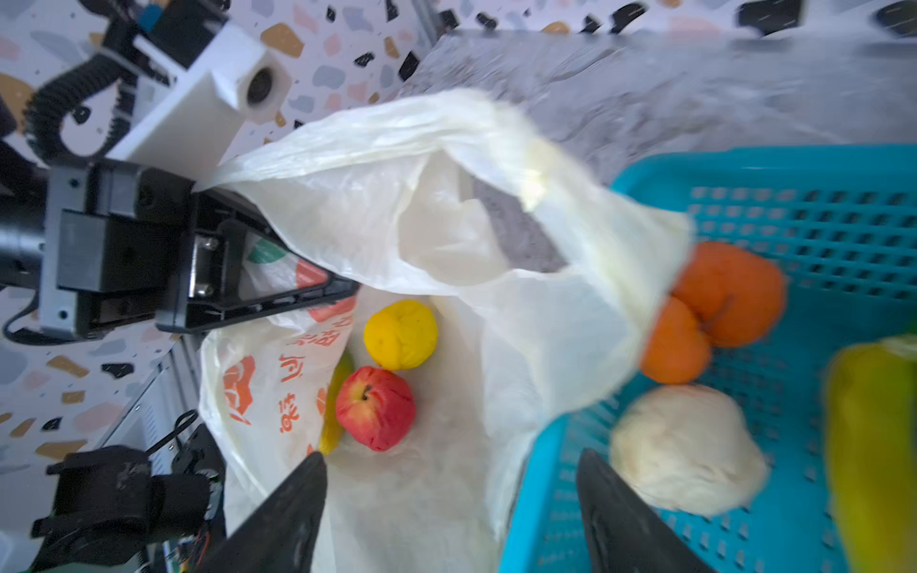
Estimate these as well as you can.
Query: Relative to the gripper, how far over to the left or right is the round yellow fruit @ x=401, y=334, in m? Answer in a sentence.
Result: In the left-right direction, the round yellow fruit @ x=401, y=334 is displaced from the claw by 0.046 meters to the left.
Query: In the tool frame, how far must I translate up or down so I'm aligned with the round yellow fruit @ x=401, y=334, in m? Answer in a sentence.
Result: For the arm to point straight at the round yellow fruit @ x=401, y=334, its up/down shift in gripper coordinates is 0.096 meters down.
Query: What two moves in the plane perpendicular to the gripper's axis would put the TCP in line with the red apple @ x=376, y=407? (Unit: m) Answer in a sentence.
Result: The in-plane displacement from the gripper axis to the red apple @ x=376, y=407 amounts to 0.063 meters to the left and 0.129 meters down.
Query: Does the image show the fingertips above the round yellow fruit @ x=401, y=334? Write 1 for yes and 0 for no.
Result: 0.
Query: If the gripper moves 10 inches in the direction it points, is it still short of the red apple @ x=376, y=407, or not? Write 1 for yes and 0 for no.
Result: 0
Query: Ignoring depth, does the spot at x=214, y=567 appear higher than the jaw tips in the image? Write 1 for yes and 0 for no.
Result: 0.
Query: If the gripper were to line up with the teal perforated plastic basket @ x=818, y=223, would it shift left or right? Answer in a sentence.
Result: The lateral correction needed for the teal perforated plastic basket @ x=818, y=223 is to the right.
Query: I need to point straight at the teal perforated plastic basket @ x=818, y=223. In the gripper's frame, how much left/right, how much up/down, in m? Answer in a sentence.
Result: The sideways and vertical offset from the gripper's axis to the teal perforated plastic basket @ x=818, y=223 is 0.223 meters to the right and 0.031 meters up.
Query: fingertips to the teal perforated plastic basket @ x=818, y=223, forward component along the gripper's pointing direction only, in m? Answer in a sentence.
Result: The forward distance from the fingertips along the tool axis to the teal perforated plastic basket @ x=818, y=223 is 0.123 meters.
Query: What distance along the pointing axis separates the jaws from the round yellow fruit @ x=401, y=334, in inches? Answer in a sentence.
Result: Ignoring sideways offset, the round yellow fruit @ x=401, y=334 is ahead of the fingertips along the approach axis by 7.8 inches.
